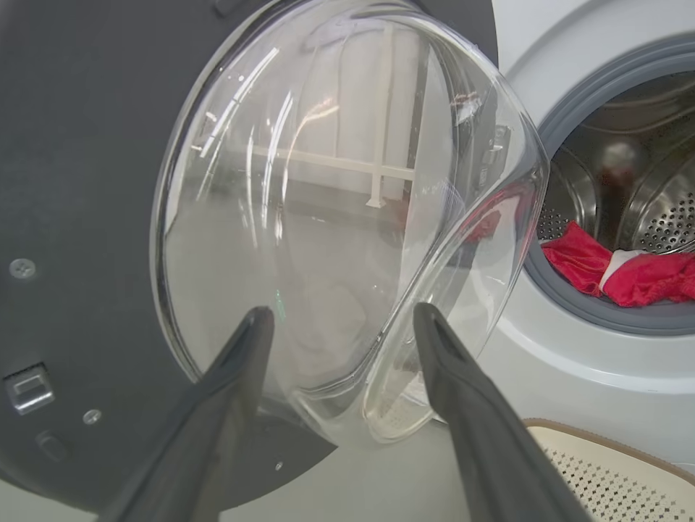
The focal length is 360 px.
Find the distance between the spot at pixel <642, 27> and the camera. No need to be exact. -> 34 centimeters
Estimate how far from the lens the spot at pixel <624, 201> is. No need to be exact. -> 66 centimeters
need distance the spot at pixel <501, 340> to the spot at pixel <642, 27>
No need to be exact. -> 41 centimeters
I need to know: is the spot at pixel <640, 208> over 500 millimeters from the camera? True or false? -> true
